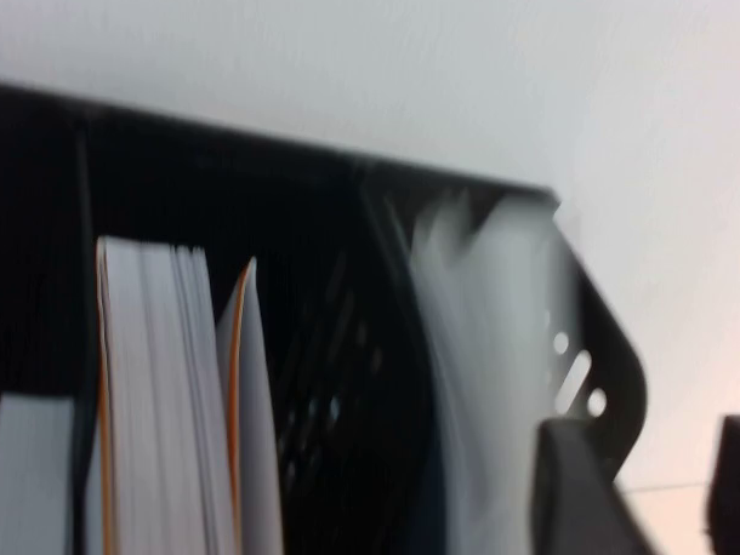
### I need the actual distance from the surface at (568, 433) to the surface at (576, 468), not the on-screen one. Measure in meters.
Roughly 0.012 m

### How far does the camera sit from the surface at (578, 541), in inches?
Roughly 3.0 in

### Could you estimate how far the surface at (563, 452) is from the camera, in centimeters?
Roughly 9.6 cm

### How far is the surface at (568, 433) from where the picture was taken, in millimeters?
Roughly 103 mm

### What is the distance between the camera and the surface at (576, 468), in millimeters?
Roughly 92 mm

